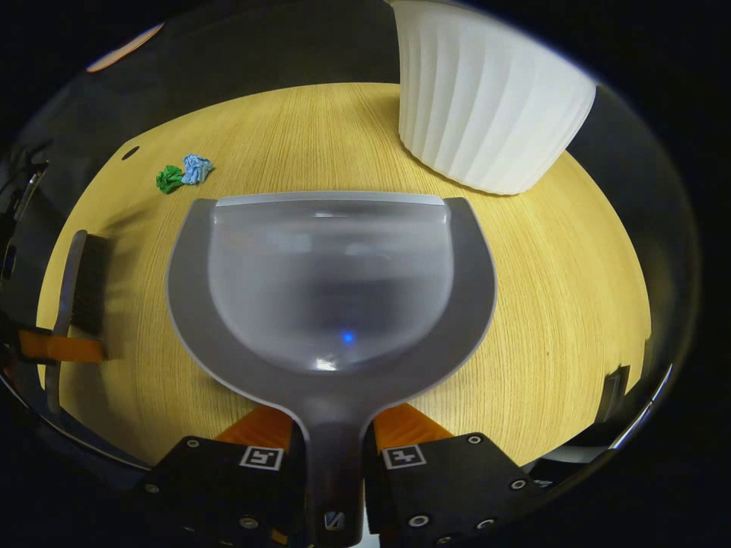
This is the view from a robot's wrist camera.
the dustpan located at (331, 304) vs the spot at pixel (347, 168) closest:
The dustpan located at (331, 304)
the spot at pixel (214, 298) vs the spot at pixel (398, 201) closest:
The spot at pixel (214, 298)
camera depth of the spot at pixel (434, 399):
14.3 centimetres
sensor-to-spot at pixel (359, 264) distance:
16.4 centimetres
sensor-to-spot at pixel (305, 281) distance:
15.6 centimetres
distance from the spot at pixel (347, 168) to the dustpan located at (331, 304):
16.4 centimetres
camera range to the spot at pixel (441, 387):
14.7 centimetres
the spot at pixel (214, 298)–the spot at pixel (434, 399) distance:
16.4 centimetres
